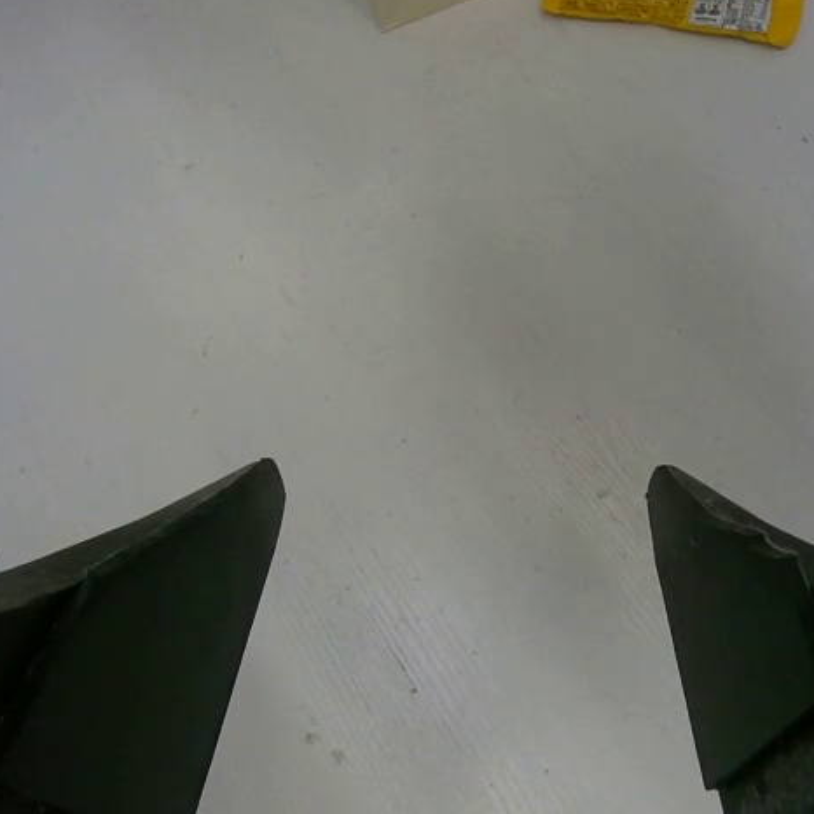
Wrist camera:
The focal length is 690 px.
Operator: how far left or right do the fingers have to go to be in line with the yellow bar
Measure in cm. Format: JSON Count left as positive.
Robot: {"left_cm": -10.4}
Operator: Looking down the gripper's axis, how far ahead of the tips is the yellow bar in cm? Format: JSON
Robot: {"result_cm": 32.3}
